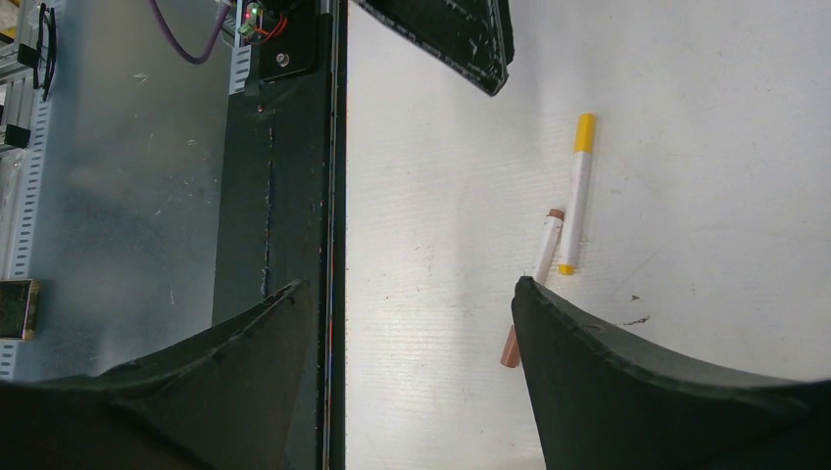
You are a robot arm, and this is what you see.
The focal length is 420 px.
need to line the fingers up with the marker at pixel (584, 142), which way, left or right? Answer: right
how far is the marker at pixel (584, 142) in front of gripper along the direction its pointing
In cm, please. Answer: 17.5cm
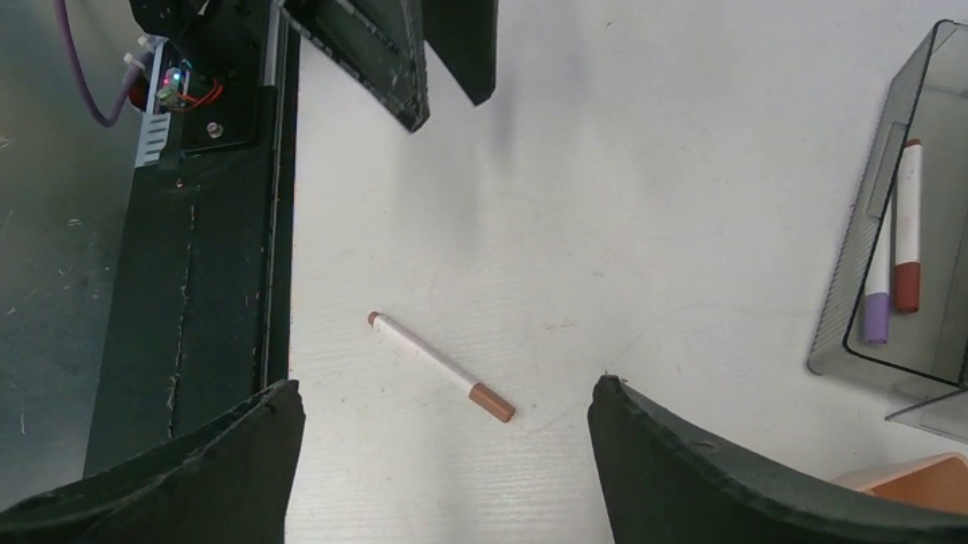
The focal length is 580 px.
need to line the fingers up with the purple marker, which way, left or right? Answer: right
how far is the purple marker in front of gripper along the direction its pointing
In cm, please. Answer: 14.6cm
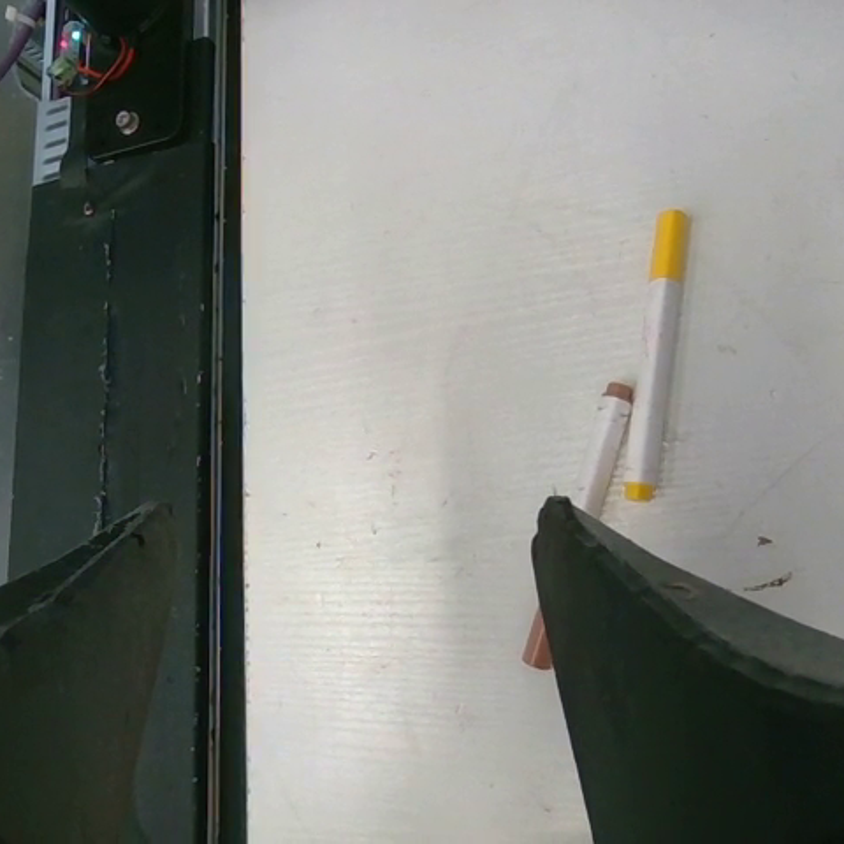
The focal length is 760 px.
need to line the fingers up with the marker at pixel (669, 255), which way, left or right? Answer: right
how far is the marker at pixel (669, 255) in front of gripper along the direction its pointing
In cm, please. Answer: 17.4cm
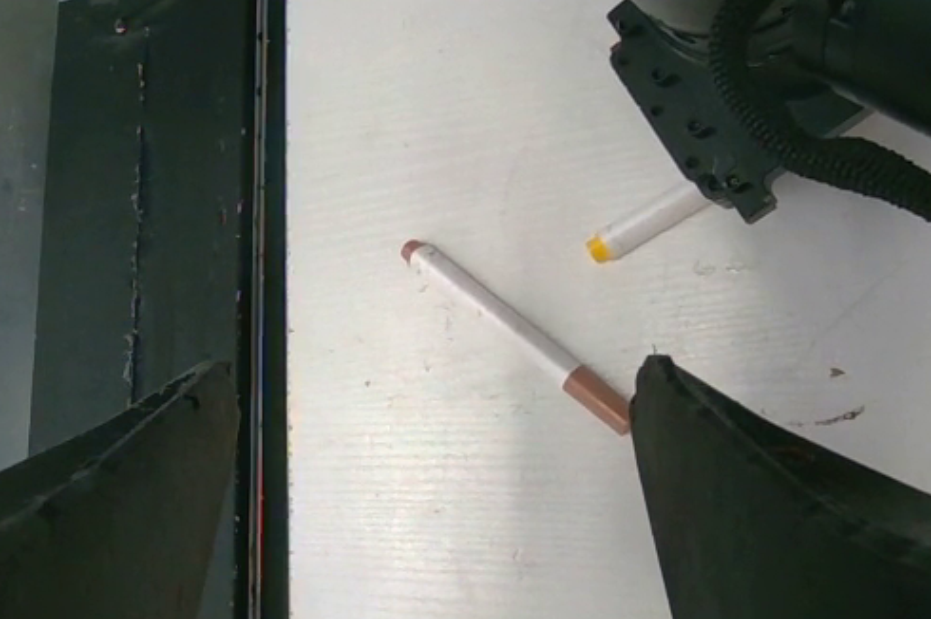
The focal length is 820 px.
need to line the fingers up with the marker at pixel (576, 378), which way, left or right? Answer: right
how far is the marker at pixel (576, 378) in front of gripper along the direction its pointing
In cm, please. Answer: 10.1cm
